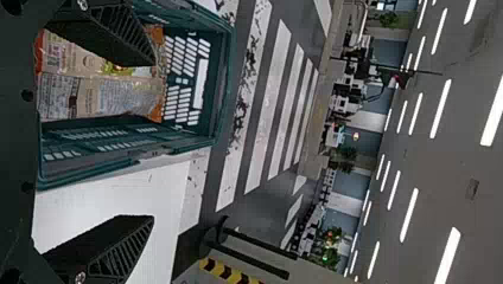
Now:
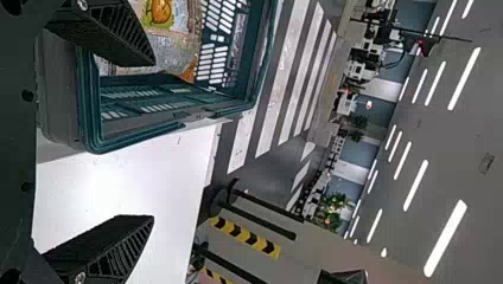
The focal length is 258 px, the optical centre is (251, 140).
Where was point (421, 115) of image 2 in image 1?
[407, 144]
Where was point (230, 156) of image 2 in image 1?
[218, 193]
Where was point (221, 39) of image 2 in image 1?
[185, 82]
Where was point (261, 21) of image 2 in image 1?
[219, 65]
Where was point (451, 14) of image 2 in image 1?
[421, 51]
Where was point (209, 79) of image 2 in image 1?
[175, 118]
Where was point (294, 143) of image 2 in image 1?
[285, 178]
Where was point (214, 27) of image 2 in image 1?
[178, 71]
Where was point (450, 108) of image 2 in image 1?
[431, 136]
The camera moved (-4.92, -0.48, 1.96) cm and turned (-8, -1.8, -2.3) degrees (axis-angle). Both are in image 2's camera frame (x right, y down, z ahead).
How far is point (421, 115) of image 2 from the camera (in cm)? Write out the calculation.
In image 1: (407, 144)
Lens distortion: small
Corrected for the turn = (407, 144) rotated by (8, 1.8, 2.3) degrees = (420, 114)
Parallax in x = 420 - 421 = -1 px, too small to triangulate
Depth by eye ≈ 757.4 cm
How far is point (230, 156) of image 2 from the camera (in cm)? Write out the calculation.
In image 1: (218, 193)
Lens distortion: small
Corrected for the turn = (218, 193) rotated by (8, 1.8, 2.3) degrees = (225, 155)
Parallax in x = 225 - 230 = -5 px, too small to triangulate
Depth by eye ≈ 270.2 cm
